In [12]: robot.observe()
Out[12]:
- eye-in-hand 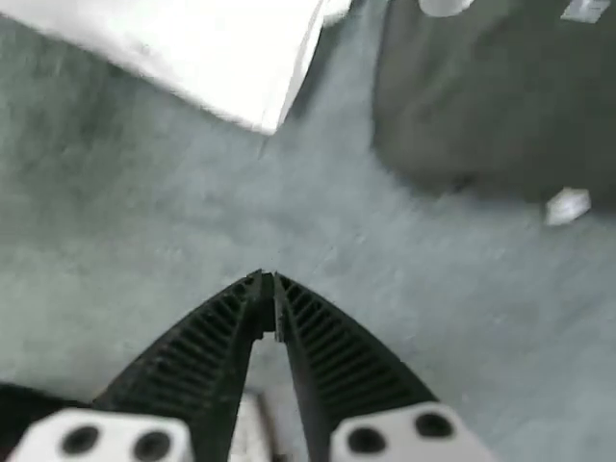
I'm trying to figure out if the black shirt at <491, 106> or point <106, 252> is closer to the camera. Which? black shirt at <491, 106>
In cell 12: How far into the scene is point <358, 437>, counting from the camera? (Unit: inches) 2.9
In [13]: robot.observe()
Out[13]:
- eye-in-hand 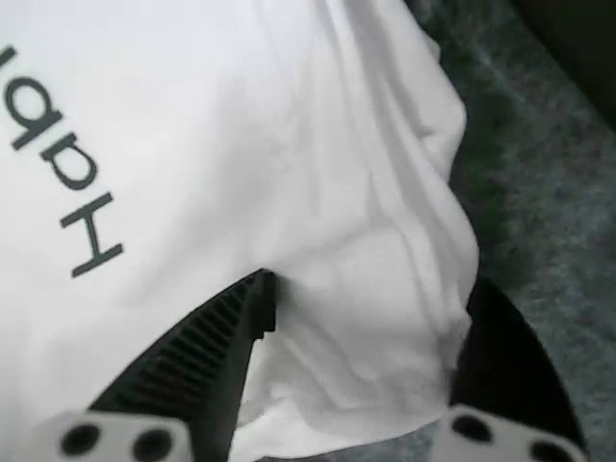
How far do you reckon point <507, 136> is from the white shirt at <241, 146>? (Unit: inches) 2.6
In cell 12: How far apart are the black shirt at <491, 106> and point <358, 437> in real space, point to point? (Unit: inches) 7.5
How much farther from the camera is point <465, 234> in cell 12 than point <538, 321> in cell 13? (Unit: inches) 5.4
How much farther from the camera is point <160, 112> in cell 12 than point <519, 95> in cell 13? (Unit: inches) 5.1
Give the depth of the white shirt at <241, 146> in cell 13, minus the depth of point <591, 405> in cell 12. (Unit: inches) -7.0
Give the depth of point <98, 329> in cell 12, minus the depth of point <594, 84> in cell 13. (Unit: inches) 6.6
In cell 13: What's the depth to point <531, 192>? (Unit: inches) 4.3
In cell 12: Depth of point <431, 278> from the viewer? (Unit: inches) 10.3
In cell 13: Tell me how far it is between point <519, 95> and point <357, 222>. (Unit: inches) 1.9
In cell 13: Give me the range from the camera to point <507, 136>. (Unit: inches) 4.1
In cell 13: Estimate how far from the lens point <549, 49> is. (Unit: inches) 3.8
